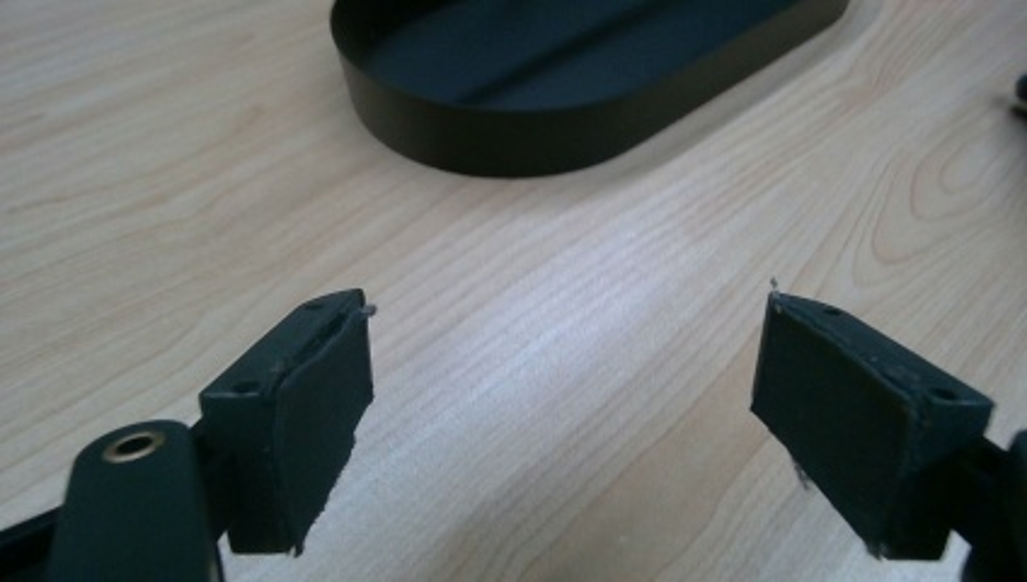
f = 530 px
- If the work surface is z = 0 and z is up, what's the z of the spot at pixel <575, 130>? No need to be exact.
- Its height is 2 cm.
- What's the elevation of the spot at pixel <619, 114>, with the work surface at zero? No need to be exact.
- It's 2 cm up.
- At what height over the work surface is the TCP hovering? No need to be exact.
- I'd estimate 4 cm.
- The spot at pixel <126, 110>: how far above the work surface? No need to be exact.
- Its height is 0 cm.
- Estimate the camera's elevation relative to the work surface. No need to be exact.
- The camera is at 14 cm.
